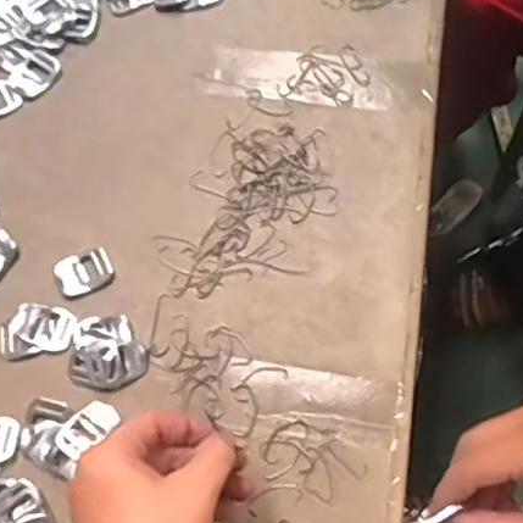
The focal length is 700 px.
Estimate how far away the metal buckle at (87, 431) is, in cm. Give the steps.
Opposite edges: (59, 451), (113, 406)
Physical size ≈ 4.6 cm
Apparent size = √((113 - 59)² + (451 - 406)²) = 70 px
Depth = focal length × physical size / apparent size = 700 × 4.6 / 70 = 46.0 cm
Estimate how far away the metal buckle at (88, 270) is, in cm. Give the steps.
Opposite edges: (56, 284), (112, 264)
Physical size ≈ 4.3 cm
Apparent size = √((112 - 56)² + (284 - 264)²) = 59 px
Depth = focal length × physical size / apparent size = 700 × 4.3 / 59 = 51.0 cm
